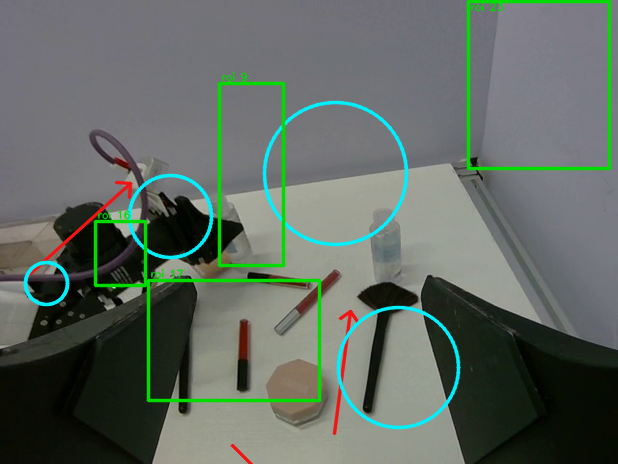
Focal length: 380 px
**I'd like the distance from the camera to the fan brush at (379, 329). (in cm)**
Around 48 centimetres.

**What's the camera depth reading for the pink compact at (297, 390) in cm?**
Around 42 centimetres.

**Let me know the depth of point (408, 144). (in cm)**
Around 78 centimetres.

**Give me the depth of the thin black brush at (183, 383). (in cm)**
Around 47 centimetres.

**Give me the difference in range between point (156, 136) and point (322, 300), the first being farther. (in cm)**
Around 23 centimetres.

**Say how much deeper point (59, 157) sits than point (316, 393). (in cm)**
Around 40 centimetres.

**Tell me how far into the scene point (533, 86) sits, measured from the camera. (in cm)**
Around 54 centimetres.

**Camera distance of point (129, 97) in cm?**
Around 72 centimetres.

